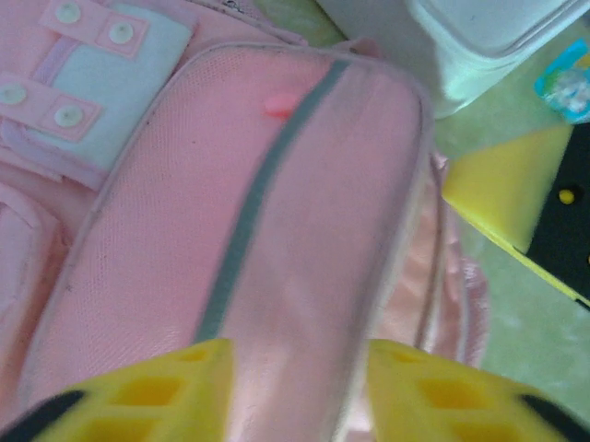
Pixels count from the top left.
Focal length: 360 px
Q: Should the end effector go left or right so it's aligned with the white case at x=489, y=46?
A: Right.
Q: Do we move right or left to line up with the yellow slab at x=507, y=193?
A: Right.
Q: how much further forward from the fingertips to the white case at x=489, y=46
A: 9.6 in.
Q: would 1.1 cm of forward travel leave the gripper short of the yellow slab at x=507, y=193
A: Yes.
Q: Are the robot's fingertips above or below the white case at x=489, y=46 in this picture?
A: Below.
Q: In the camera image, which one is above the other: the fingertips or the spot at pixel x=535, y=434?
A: The fingertips.
